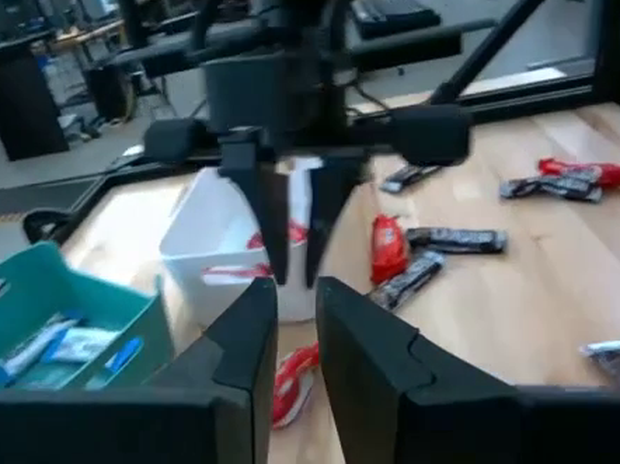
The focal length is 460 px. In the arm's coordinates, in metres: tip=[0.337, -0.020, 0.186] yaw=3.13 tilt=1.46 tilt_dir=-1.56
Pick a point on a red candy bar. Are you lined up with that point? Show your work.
Red candy bar: at (617, 175)
Where the gripper would land if it went straight down: below the image
Error right in the image ≈ 0.294 m
Error up in the image ≈ 0.292 m
Image right, in the arm's axes = (cos(yaw), sin(yaw)) = (cos(3.13), sin(3.13)) = (-1.000, 0.012)
Image up, in the arm's axes = (-sin(yaw), cos(yaw)) = (-0.012, -1.000)
Move = error right · image right + error up · image up = 0.294 · (-1.000, 0.012) + 0.292 · (-0.012, -1.000) = (-0.298, -0.288) m
New position = tip + move = (0.337, -0.020) + (-0.298, -0.288) = (0.039, -0.308) m
Length of the move = √((-0.298)² + (-0.288)²) = 0.414 m
Lined up (within 0.02 m)? 0.414 ≥ 0.02, so no
